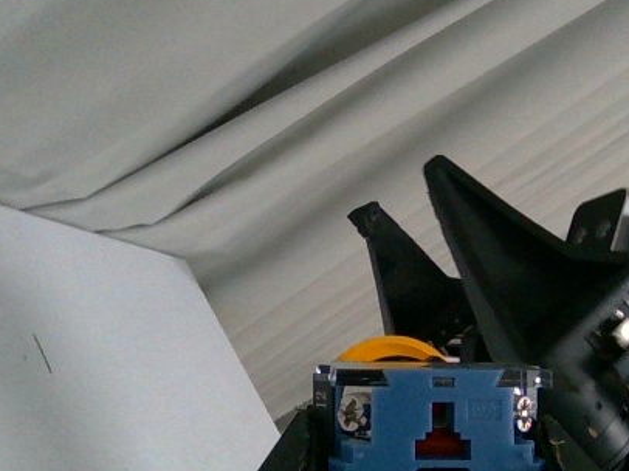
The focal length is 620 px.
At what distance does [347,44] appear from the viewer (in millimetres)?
609

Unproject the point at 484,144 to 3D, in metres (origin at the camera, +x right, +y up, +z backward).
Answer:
(0.252, 0.134, -0.913)

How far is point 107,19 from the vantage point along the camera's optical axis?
1.478ft

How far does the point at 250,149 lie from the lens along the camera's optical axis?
667 millimetres

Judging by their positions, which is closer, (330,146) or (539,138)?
(330,146)

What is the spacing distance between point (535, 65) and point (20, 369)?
721 mm

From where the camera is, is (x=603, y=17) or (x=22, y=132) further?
(x=603, y=17)

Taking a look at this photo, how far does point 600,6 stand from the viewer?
793 millimetres

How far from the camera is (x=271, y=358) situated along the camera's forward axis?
1.233m

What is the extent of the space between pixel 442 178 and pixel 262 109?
1.402 ft

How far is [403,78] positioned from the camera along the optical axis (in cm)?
68.2

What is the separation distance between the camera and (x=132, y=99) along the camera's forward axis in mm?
534

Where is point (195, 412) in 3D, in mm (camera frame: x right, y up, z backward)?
(-134, -202, -698)

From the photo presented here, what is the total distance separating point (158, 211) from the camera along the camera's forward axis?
28.41 inches

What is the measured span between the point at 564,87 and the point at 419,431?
2.868 feet

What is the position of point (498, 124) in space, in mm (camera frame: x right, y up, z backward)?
(265, 159, -887)

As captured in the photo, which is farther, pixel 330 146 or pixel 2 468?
pixel 330 146

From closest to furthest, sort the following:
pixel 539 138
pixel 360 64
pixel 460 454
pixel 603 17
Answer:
pixel 460 454, pixel 360 64, pixel 603 17, pixel 539 138

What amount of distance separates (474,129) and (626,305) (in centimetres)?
72.7

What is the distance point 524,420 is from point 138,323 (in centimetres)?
66.5

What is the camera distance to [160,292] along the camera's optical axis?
0.797m

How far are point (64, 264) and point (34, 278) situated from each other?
5.6 centimetres

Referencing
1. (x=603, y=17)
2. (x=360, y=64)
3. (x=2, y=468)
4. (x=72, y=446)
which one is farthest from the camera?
(x=603, y=17)
